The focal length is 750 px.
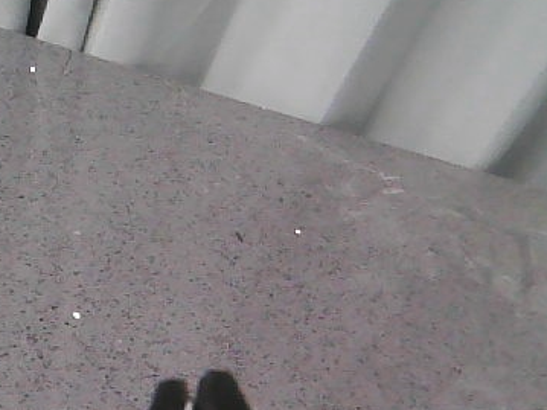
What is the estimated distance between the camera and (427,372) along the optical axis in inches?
20.84

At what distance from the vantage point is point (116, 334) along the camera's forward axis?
0.453 metres

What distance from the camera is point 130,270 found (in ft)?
1.631

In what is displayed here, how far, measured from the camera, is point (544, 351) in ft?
1.938

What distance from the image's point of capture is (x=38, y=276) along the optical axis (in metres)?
0.463

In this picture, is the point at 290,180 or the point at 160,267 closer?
the point at 160,267

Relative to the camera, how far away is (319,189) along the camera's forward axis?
64.5 centimetres

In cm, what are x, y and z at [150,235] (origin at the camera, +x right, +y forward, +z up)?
(-8.8, 52.9, -2.2)

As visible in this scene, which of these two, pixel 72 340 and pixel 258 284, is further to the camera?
pixel 258 284

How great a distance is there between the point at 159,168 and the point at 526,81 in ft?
1.136

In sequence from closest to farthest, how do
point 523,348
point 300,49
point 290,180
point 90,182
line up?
point 90,182 → point 523,348 → point 290,180 → point 300,49

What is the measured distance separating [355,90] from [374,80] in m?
0.020

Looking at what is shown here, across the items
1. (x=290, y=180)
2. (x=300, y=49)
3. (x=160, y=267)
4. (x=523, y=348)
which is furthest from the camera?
(x=300, y=49)

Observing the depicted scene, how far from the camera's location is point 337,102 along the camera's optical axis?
2.360 ft

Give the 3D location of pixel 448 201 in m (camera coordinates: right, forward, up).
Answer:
(0.157, 0.702, 0.002)

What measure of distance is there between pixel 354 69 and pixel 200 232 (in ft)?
0.779

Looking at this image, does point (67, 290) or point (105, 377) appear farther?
point (67, 290)

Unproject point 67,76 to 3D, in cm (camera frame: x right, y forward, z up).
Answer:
(-17.6, 63.3, 11.0)

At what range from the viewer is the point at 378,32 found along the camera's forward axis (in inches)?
26.47

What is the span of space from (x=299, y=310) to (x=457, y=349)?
0.121 metres

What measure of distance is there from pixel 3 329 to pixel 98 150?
0.192 meters

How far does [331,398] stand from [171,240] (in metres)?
0.156

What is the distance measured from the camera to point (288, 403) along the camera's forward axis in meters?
0.465
